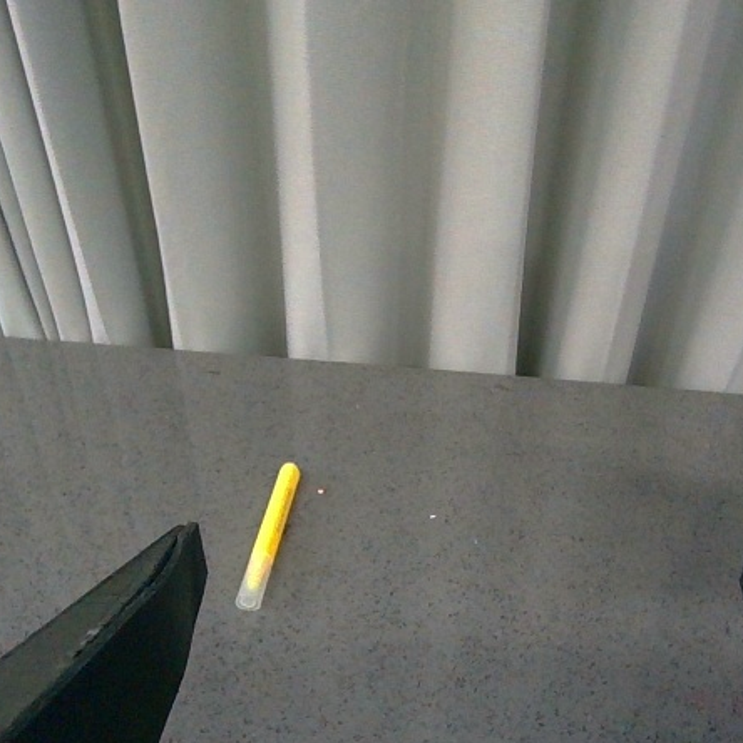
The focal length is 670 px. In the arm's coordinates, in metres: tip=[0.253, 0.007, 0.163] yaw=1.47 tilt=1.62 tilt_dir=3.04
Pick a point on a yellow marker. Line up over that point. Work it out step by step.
Yellow marker: pixel (251, 589)
Going straight down, the gripper lands: below the image
Gap right in the image ≈ -0.097 m
Gap up in the image ≈ 0.234 m
Image right, in the arm's axes = (cos(yaw), sin(yaw)) = (cos(1.47), sin(1.47)) = (0.101, 0.995)
Image up, in the arm's axes = (-sin(yaw), cos(yaw)) = (-0.995, 0.101)
Move = gap right × image right + gap up × image up = -0.097 × (0.101, 0.995) + 0.234 × (-0.995, 0.101) = (-0.243, -0.073) m
Goal = tip + move = (0.253, 0.007) + (-0.243, -0.073) = (0.010, -0.066) m
Distance to move = √((-0.243)² + (-0.073)²) = 0.254 m
Lined up before the move (within 0.02 m)? 0.254 ≥ 0.02, so no
